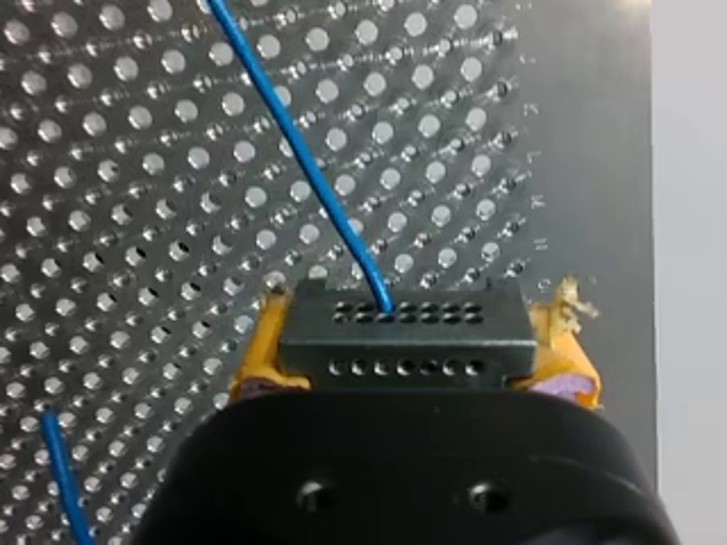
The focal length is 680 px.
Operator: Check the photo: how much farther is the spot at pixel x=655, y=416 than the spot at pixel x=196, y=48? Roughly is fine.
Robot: 2 inches
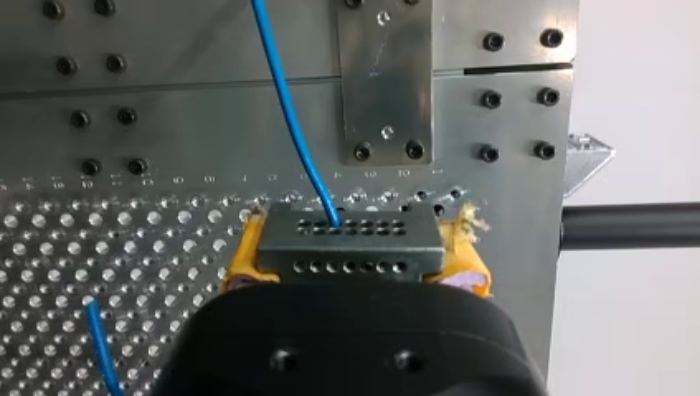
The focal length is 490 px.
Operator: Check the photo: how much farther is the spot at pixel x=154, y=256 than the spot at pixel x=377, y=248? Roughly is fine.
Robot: 9 inches
